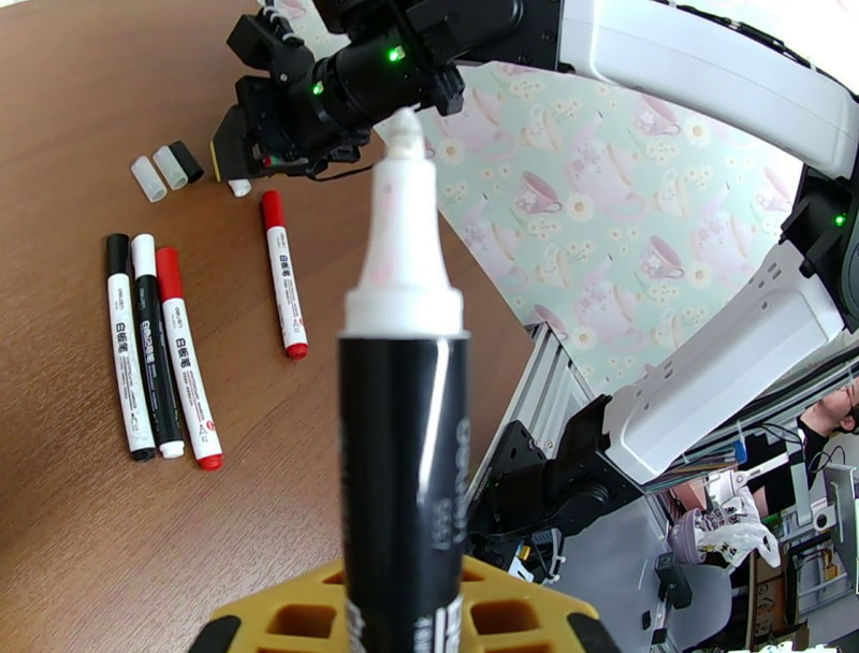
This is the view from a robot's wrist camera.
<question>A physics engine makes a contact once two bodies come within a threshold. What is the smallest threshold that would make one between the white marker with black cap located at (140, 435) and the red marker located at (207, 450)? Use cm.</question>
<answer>2.2</answer>
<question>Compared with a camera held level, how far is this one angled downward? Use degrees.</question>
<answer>36</answer>
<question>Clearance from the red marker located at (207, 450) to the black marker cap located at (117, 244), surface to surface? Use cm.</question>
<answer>2.2</answer>
